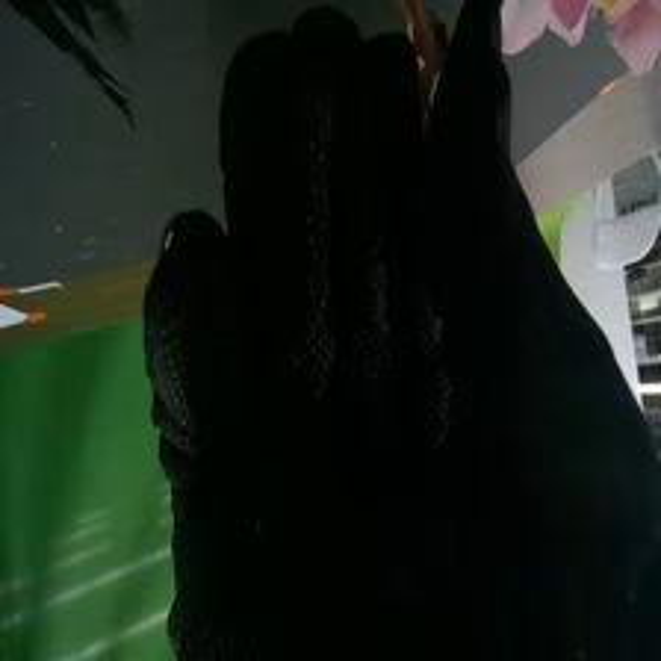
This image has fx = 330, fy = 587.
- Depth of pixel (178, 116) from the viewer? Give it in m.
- 0.152 m.
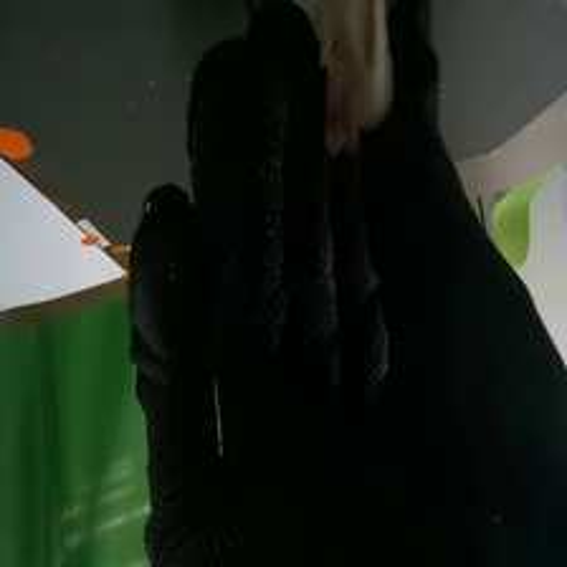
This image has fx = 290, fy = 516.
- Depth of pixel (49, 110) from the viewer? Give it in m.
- 0.129 m.
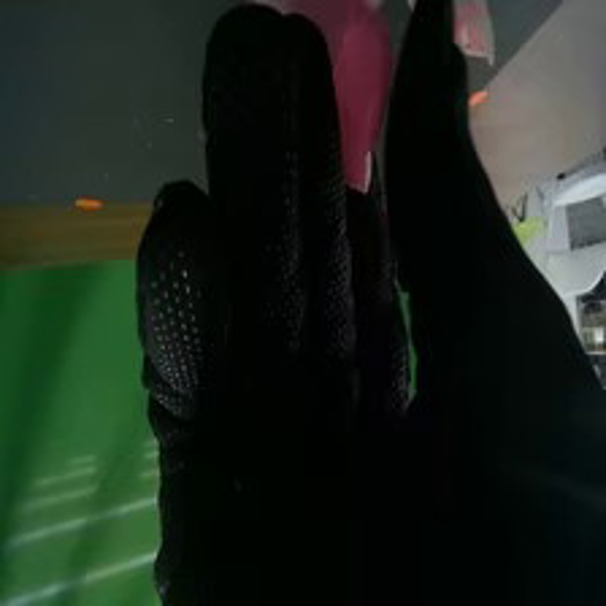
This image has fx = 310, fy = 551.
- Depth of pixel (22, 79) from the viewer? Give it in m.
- 0.162 m.
